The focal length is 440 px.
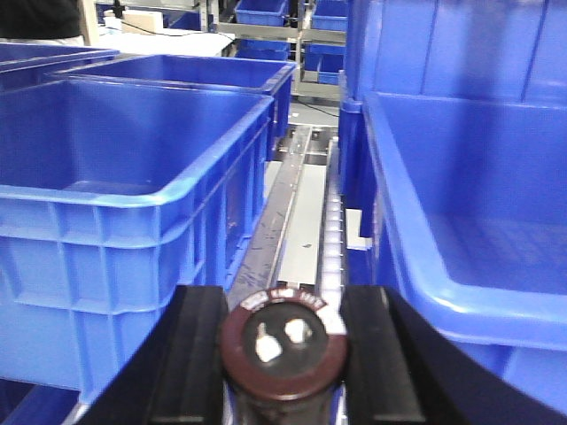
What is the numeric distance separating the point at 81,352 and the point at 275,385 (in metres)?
0.25

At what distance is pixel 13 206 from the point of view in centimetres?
24.2

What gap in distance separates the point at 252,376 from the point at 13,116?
55.5 centimetres

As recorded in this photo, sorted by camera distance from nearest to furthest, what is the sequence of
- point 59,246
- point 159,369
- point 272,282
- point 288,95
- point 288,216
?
point 159,369 → point 59,246 → point 272,282 → point 288,216 → point 288,95

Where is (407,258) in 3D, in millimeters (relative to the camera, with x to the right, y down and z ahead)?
(54, 26, 193)

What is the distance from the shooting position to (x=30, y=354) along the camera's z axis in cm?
29.5

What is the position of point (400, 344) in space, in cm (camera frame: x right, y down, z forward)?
(2.3, 2.9, 8.8)

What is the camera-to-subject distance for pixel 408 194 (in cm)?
25.9

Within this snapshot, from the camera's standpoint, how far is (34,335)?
286 mm

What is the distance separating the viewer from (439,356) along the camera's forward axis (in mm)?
79

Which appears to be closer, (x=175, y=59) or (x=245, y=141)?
(x=245, y=141)

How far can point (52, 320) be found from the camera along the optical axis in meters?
0.28

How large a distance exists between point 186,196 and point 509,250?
427mm

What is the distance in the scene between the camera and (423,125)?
575 millimetres

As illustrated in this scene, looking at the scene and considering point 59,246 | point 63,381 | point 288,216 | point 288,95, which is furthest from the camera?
point 288,95

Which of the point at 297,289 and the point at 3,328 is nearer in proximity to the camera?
the point at 297,289

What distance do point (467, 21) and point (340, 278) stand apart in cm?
34.9

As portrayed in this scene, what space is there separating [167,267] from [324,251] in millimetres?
299

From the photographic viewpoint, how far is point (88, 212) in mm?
240

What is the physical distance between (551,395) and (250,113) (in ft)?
1.26

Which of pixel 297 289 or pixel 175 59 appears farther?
pixel 175 59

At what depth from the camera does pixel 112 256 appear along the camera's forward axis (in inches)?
9.94

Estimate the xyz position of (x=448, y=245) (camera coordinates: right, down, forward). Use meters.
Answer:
(0.201, 0.058, 0.539)
